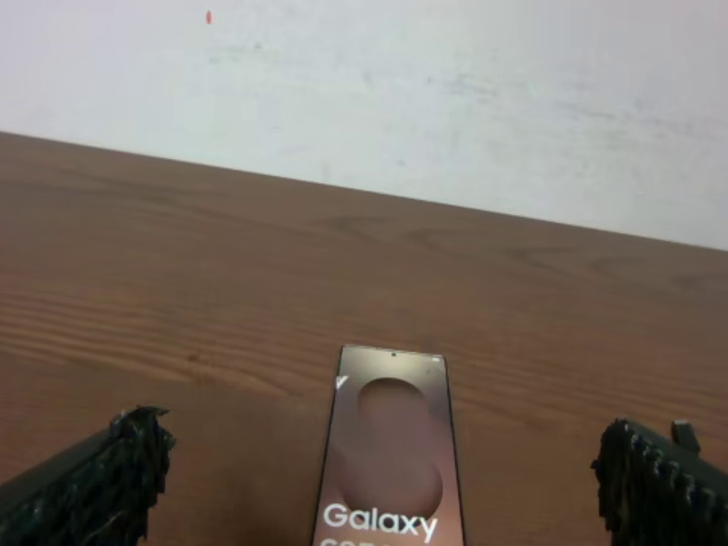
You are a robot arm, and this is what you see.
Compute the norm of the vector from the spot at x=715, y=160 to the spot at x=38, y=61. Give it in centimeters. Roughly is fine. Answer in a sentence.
Measured in 3D, the distance from the spot at x=715, y=160 to the spot at x=38, y=61 is 79 centimeters.

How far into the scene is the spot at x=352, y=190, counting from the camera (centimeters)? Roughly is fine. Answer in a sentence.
The spot at x=352, y=190 sits 61 centimeters from the camera.

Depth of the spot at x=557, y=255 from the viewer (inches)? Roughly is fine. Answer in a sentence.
The estimated depth of the spot at x=557, y=255 from the camera is 21 inches.

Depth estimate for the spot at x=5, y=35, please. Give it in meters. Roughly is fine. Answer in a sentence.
The range from the camera to the spot at x=5, y=35 is 0.55 meters.

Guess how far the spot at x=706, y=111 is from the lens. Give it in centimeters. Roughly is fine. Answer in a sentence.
Looking through the camera, the spot at x=706, y=111 is about 54 centimeters away.

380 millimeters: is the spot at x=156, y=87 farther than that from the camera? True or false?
True.

